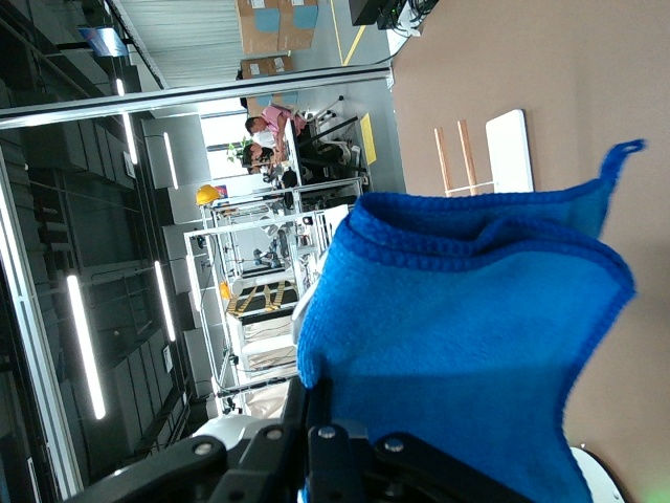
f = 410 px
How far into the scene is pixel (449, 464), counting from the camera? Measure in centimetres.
~10.0 cm
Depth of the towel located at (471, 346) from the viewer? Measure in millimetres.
~150 mm
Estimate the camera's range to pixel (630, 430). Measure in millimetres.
~617 mm
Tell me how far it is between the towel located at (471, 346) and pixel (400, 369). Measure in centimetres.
~2.8 cm
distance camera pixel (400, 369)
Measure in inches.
~6.0 in
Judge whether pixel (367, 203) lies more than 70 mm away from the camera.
Yes
